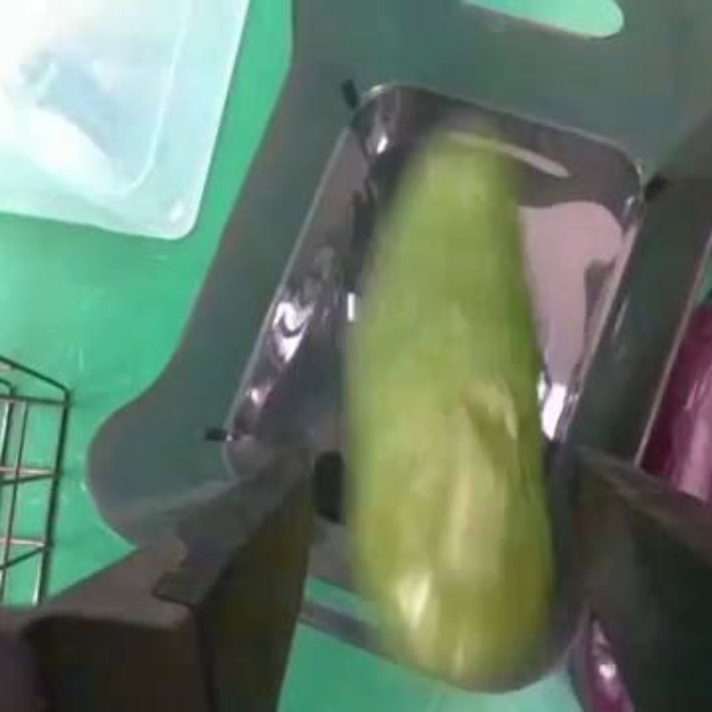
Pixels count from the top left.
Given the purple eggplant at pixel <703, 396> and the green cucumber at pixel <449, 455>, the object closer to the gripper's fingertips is the green cucumber.
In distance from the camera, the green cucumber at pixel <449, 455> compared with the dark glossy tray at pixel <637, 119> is closer.
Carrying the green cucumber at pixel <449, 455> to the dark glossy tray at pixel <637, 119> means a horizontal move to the right in the frame.
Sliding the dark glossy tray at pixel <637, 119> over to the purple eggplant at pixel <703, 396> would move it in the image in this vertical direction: down.
